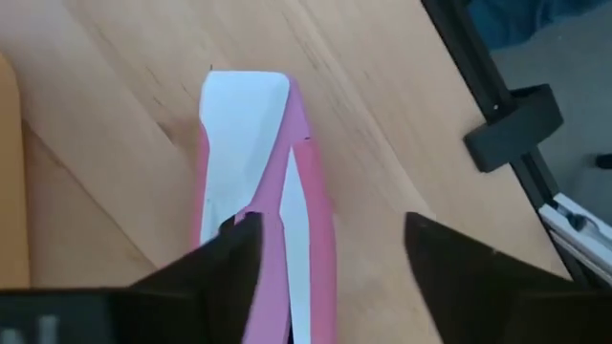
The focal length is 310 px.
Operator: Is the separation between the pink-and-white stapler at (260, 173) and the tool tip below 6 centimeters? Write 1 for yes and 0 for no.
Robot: 1
